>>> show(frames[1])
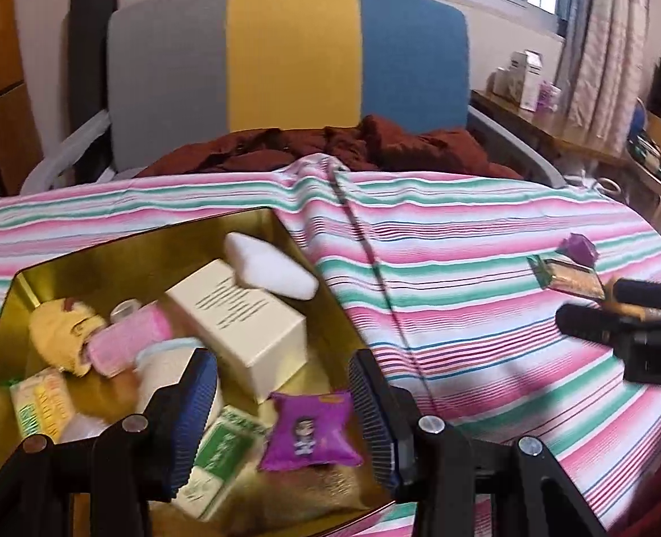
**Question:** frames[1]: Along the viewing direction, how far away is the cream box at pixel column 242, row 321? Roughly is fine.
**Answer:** Around 220 mm.

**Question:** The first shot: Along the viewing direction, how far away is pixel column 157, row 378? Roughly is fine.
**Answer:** Its depth is about 190 mm.

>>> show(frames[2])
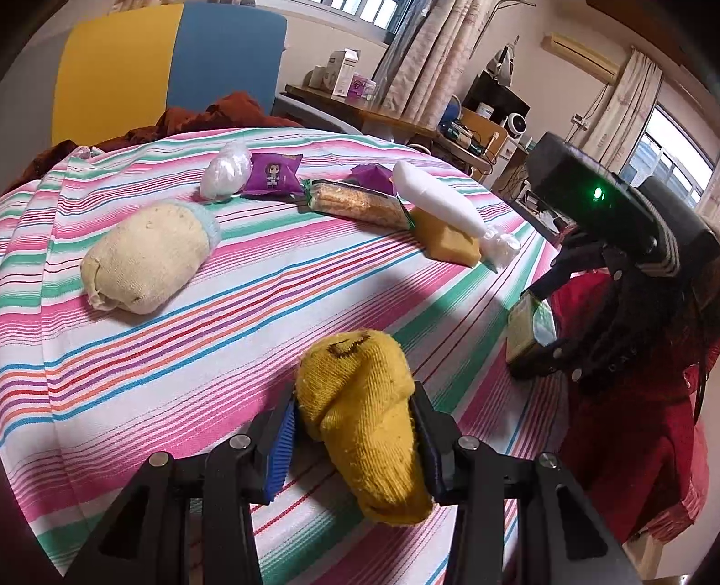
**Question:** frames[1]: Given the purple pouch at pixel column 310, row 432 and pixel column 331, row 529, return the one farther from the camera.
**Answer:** It would be the purple pouch at pixel column 310, row 432.

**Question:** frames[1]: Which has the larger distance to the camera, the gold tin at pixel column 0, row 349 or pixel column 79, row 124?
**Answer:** Pixel column 79, row 124 lies farther out.

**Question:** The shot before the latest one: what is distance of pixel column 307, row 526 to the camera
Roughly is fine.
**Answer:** It's roughly 169 mm from the lens.

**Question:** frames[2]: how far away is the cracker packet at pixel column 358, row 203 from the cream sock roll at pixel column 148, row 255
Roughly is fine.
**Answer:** It comes to 187 mm.

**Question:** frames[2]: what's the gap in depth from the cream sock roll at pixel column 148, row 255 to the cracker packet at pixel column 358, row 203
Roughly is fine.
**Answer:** Depth difference is 149 mm.

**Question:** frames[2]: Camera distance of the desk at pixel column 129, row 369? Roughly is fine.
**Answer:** The camera is 92 mm from the desk at pixel column 129, row 369.

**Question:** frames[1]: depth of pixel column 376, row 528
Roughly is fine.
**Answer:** It's roughly 171 mm from the lens.

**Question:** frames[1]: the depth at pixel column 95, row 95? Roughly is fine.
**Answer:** Pixel column 95, row 95 sits about 834 mm away.

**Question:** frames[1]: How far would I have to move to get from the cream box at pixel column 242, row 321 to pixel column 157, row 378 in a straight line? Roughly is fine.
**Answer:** Estimated: 67 mm.

